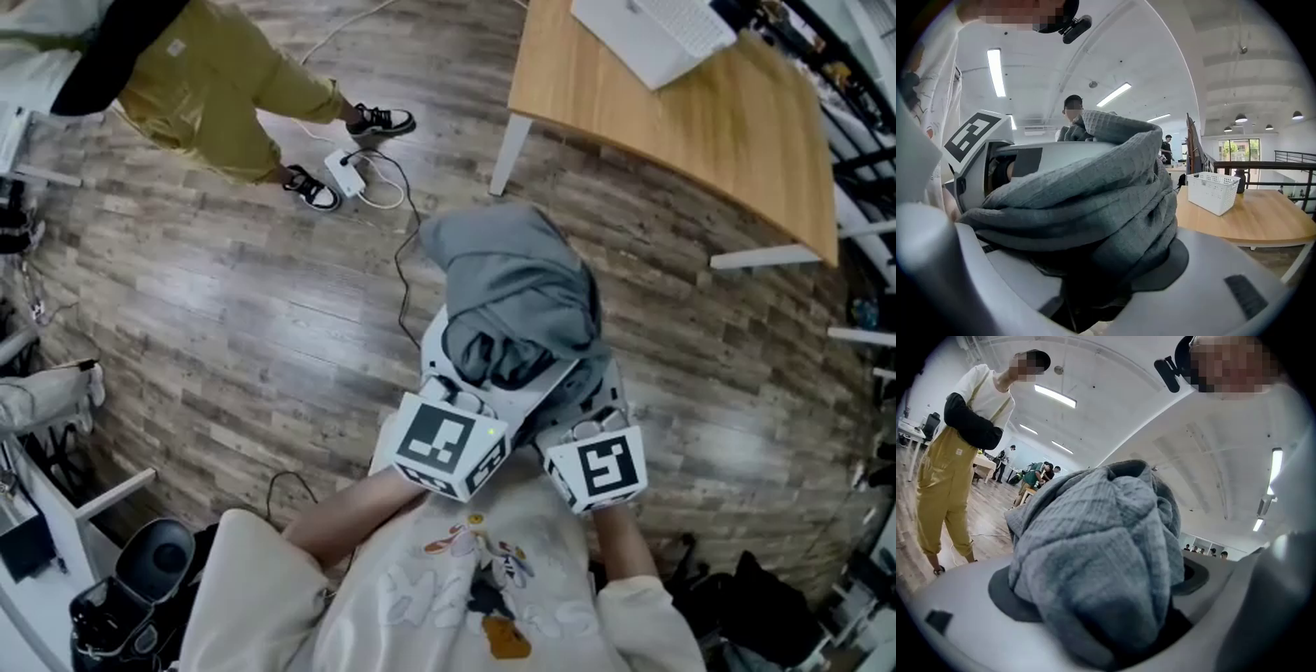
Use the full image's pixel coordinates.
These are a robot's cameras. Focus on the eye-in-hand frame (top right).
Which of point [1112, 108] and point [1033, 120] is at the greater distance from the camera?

point [1112, 108]

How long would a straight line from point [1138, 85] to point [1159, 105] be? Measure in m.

2.04

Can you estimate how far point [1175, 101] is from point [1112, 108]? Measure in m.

3.08

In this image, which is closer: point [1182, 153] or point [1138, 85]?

point [1138, 85]

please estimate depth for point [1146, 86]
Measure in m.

2.82

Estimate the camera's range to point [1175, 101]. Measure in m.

3.57

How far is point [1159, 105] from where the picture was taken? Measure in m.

4.11

